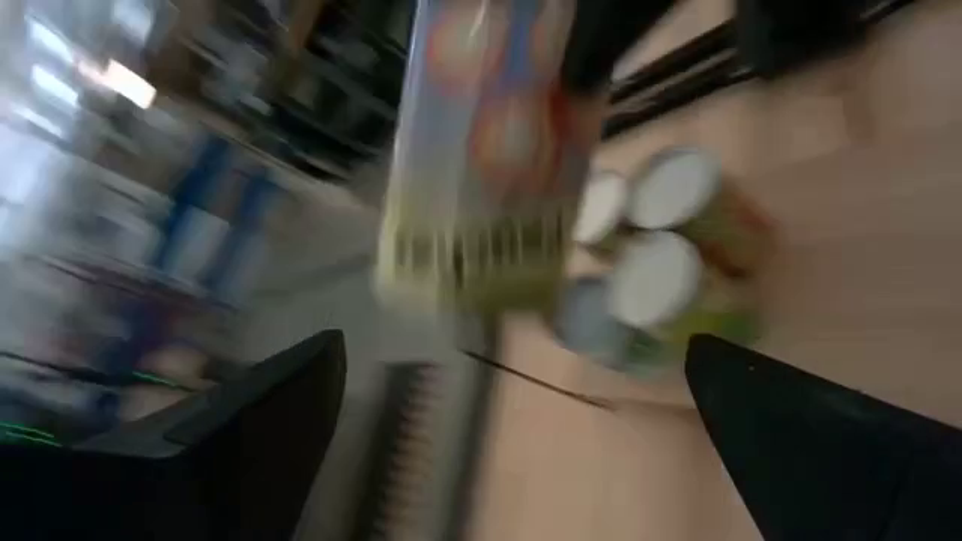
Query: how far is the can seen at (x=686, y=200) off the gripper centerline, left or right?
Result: Right by 0.130m
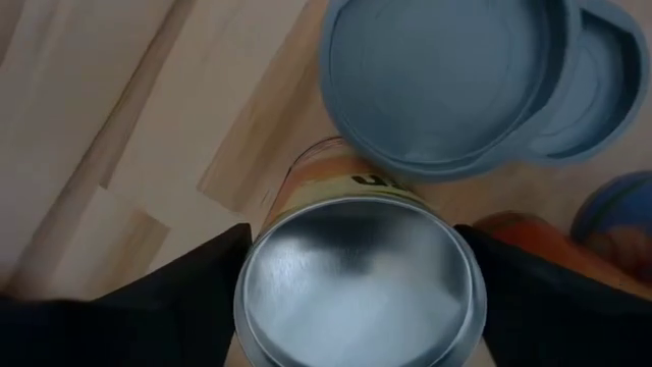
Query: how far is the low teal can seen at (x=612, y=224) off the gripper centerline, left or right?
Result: Right by 0.127m
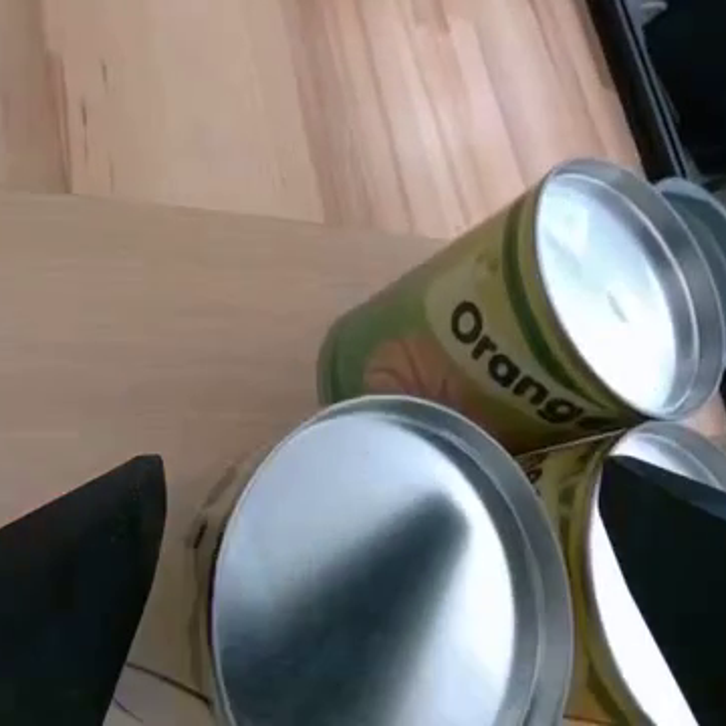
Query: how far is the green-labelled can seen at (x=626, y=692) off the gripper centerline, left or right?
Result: Right by 0.044m
